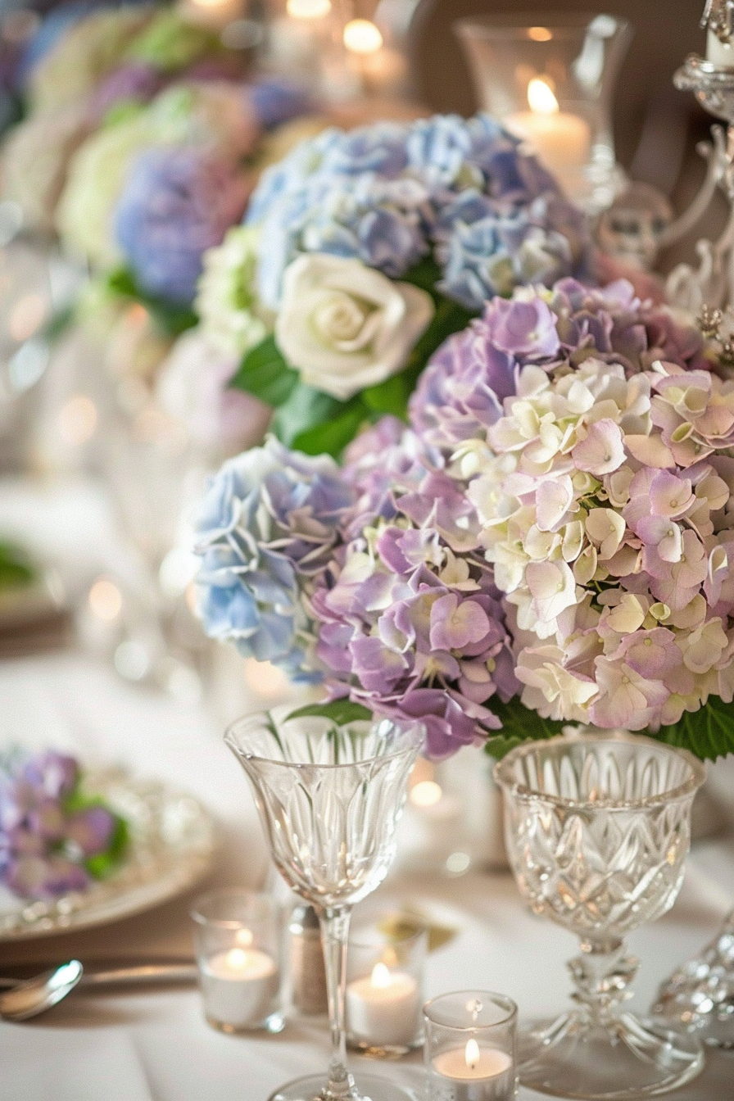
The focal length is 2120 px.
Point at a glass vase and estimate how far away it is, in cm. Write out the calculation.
Position in the image: (554, 90)
Edge pixels: (509, 15), (613, 196)
Apparent size = √((613 − 509)² + (196 − 15)²) = 209 px
Real size ≈ 16.2 cm
Distance from the camera = focal length × real size ÷ apparent size = 2120 × 16.2 ÷ 209 = 164.3 cm
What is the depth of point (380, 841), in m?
1.25
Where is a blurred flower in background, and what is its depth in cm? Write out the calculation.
Position in the image: (177, 216)
Edge pixels: (145, 291), (206, 149)
Apparent size = √((206 − 145)² + (291 − 149)²) = 155 px
Real size ≈ 14.8 cm
Distance from the camera = focal length × real size ÷ apparent size = 2120 × 14.8 ÷ 155 = 202.4 cm
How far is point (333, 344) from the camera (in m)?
1.43
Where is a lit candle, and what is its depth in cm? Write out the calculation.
Position in the image: (554, 135)
Edge pixels: (527, 87), (582, 188)
Apparent size = √((582 − 527)² + (188 − 87)²) = 115 px
Real size ≈ 8.9 cm
Distance from the camera = focal length × real size ÷ apparent size = 2120 × 8.9 ÷ 115 = 164.1 cm
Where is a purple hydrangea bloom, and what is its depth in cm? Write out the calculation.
Position in the image: (413, 598)
Edge pixels: (380, 426), (442, 757)
Apparent size = √((442 − 380)² + (757 − 426)²) = 337 px
Real size ≈ 19.4 cm
Distance from the camera = focal length × real size ÷ apparent size = 2120 × 19.4 ÷ 337 = 122.0 cm
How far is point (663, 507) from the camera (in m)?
1.17
